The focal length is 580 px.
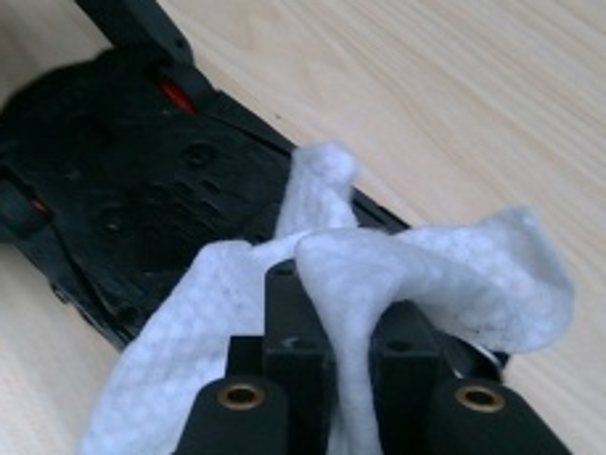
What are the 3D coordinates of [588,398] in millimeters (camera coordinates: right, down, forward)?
(75, 45, 154)

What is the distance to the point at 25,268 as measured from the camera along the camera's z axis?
160 millimetres

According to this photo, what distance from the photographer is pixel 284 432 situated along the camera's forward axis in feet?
0.201

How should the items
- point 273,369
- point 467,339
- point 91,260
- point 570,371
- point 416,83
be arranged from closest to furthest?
point 273,369 < point 467,339 < point 91,260 < point 570,371 < point 416,83

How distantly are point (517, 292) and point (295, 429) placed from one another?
4.2 centimetres

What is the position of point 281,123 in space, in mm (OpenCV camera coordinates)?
(-8, -37, 205)

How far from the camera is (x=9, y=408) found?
135 millimetres

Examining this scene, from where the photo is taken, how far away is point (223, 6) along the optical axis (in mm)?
245

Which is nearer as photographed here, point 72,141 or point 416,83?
point 72,141

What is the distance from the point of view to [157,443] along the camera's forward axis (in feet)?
0.273

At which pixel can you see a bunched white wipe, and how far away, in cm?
(424, 284), 8.8 cm

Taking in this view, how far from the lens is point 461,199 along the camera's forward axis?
0.192 meters

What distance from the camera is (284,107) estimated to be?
210mm

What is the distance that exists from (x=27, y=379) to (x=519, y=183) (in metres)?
0.163

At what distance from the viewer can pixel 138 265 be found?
13.5 centimetres

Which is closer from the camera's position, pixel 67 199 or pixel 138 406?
pixel 138 406

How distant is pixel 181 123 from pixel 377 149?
2.89 inches

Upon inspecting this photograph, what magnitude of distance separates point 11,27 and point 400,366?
0.720 feet
